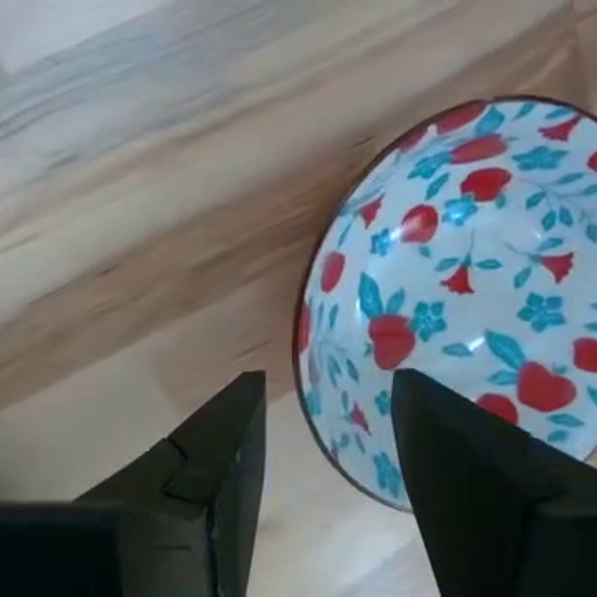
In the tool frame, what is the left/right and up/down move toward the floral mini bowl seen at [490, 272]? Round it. 6 centimetres right and 0 centimetres up in the gripper's frame.
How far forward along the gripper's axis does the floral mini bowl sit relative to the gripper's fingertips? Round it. The floral mini bowl: 8 centimetres.
